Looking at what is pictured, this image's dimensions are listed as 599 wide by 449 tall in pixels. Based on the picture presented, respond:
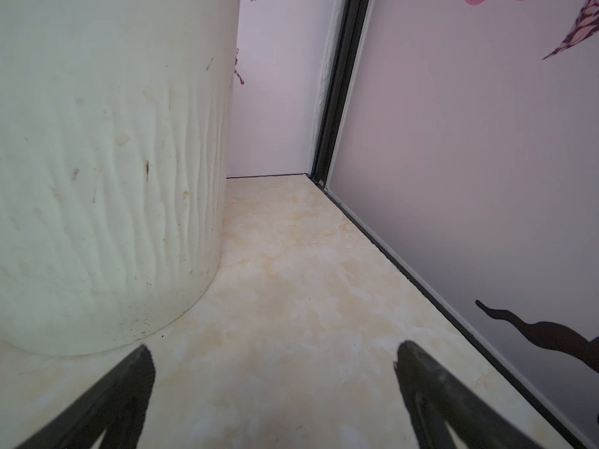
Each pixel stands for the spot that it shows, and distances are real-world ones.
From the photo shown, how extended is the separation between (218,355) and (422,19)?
474mm

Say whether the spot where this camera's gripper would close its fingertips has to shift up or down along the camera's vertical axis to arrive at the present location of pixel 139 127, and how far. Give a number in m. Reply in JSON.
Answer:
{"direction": "up", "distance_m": 0.098}

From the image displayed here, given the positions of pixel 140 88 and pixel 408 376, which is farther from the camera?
pixel 140 88

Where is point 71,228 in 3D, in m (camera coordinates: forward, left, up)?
(0.133, 0.133, -0.002)

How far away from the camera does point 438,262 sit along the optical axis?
15.40 inches

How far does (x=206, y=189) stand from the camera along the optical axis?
0.202 m

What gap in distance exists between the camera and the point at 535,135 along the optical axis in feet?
0.911

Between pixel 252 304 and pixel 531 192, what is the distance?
0.313 m

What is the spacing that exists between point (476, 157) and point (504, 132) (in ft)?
0.119

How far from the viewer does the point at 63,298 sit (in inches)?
6.22

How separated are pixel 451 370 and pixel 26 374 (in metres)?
0.361

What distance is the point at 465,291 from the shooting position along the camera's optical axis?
0.361 metres

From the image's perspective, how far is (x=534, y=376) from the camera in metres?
0.308

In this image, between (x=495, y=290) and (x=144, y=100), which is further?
(x=495, y=290)

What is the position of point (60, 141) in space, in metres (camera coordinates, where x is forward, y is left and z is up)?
(0.109, 0.116, 0.038)

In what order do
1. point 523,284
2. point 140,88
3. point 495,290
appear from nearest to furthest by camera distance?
1. point 140,88
2. point 523,284
3. point 495,290

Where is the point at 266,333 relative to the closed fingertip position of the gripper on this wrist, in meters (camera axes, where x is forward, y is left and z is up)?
(0.151, 0.025, -0.051)

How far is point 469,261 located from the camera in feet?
1.154

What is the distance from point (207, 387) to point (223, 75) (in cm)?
22.5

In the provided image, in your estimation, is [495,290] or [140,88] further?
[495,290]

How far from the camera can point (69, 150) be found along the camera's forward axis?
113 millimetres

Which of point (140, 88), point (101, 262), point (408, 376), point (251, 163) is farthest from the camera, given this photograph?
point (251, 163)

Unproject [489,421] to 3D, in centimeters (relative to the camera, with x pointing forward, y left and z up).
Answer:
(6.7, -4.5, -4.4)

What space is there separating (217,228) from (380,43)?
40.8 centimetres

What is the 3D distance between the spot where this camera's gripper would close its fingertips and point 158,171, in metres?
0.126

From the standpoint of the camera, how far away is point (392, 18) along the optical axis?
16.01 inches

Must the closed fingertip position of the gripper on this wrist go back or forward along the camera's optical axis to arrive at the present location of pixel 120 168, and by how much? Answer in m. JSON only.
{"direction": "forward", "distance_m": 0.036}
